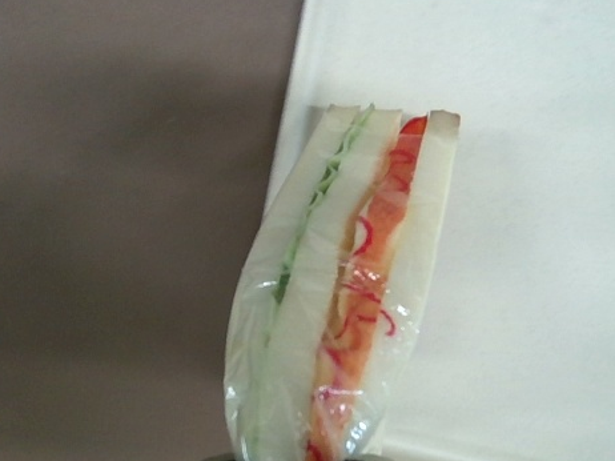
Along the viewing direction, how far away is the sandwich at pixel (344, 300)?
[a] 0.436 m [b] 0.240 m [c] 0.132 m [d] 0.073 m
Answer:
c
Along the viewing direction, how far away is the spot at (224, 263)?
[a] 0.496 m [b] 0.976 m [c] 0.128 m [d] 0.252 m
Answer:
d
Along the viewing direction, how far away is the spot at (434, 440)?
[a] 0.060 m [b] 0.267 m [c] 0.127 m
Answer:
b
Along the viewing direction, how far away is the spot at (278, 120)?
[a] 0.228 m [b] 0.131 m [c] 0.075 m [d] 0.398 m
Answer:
a
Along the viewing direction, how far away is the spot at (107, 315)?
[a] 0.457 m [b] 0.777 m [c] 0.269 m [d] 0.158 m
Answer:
c
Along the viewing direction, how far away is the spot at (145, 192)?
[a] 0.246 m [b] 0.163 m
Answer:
a
